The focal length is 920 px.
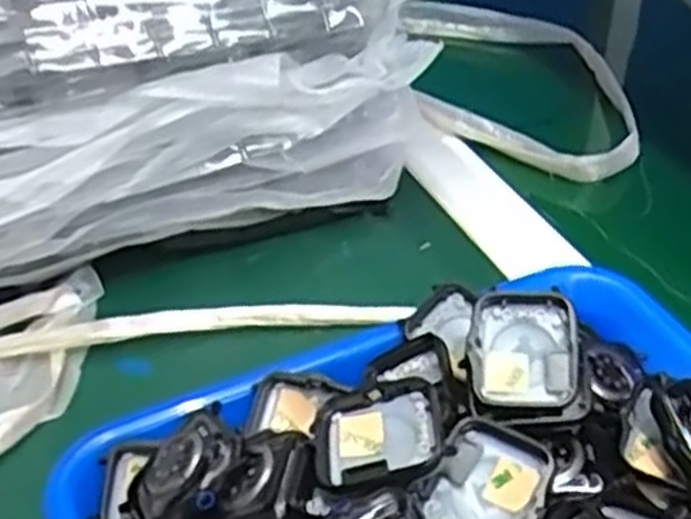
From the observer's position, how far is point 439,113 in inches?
20.42

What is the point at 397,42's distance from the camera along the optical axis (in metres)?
0.438

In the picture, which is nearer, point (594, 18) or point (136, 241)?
point (136, 241)

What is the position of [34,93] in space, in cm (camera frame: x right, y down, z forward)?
(-13.2, -7.0, 39.2)

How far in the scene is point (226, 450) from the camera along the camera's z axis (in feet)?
1.016

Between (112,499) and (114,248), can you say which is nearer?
(112,499)

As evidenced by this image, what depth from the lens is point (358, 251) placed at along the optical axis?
0.463 m

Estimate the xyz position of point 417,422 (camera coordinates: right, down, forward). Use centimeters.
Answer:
(2.4, 5.4, 30.5)

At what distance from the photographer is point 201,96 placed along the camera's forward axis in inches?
15.73

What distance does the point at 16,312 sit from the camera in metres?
0.418

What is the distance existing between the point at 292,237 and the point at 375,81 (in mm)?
91

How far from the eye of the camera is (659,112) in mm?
837

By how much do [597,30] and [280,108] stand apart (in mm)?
632

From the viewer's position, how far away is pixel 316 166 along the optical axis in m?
0.451

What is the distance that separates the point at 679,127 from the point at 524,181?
0.379m

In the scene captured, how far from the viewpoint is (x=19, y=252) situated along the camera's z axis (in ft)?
1.363

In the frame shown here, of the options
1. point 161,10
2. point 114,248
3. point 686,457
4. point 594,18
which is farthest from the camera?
point 594,18

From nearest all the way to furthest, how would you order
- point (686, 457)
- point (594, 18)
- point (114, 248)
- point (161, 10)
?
point (686, 457)
point (161, 10)
point (114, 248)
point (594, 18)

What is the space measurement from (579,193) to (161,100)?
238 mm

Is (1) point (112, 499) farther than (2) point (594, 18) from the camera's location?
No

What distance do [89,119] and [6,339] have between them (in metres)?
0.105

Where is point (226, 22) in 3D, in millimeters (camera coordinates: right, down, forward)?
(-51, -101, 392)

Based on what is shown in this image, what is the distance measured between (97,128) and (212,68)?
56mm
